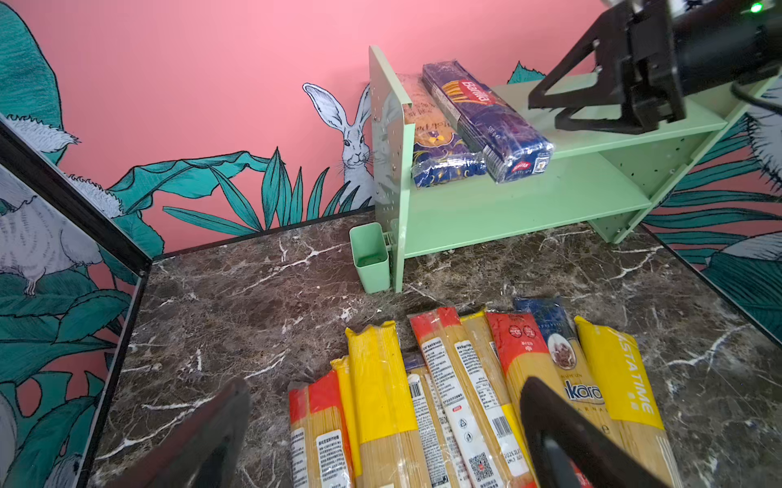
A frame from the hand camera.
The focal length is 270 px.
Work out how far left or right the small green cup is from the claw. Answer: About 2.4 cm to the left.
which direction should the robot hand go, and how much, to face the Barilla pack straight on Answer: 13.4 cm to the right and 4.7 cm up to line up with the Barilla pack.
Along the approach axis, how far is the Barilla pack ahead of the jaws? Answer: About 27.1 cm.
